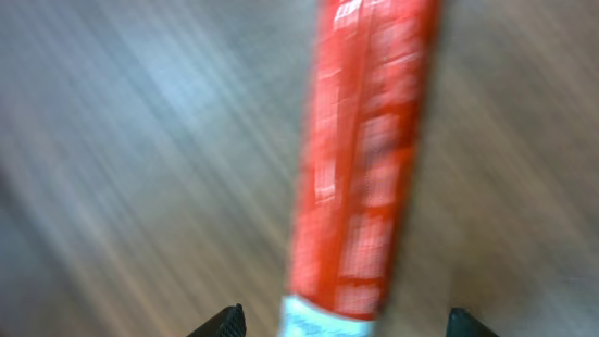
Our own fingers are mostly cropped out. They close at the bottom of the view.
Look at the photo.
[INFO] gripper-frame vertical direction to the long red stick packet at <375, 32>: up
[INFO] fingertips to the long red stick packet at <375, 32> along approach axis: 2.4 centimetres
